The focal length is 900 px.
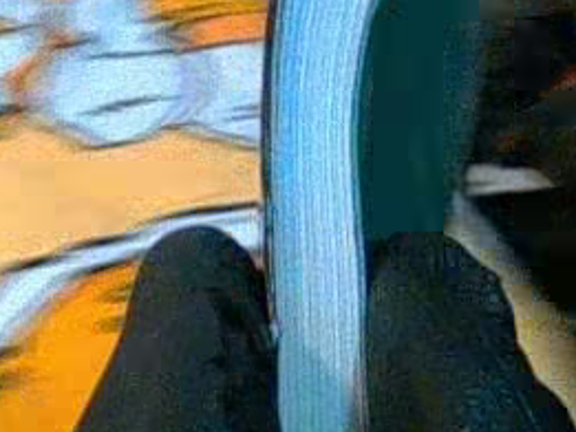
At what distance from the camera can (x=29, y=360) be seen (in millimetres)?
358

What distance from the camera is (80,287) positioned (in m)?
0.389

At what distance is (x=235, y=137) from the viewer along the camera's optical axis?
1.590ft

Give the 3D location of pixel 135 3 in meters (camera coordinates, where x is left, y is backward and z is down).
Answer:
(0.115, -0.661, -0.159)

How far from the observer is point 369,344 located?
0.259 feet

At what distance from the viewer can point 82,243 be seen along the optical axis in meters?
0.414

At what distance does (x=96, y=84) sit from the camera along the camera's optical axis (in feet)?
1.806

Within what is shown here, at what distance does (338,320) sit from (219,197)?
35.9 centimetres

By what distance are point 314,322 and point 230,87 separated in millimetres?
465

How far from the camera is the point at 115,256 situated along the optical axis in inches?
15.87

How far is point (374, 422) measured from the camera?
7.5 cm

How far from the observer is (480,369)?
0.071 m

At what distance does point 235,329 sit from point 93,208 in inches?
14.75

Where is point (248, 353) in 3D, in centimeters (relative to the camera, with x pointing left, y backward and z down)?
(0.3, -7.3, 1.1)

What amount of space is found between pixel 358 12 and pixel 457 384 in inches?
1.31

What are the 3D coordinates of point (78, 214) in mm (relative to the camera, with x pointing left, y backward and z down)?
(104, -435, 0)
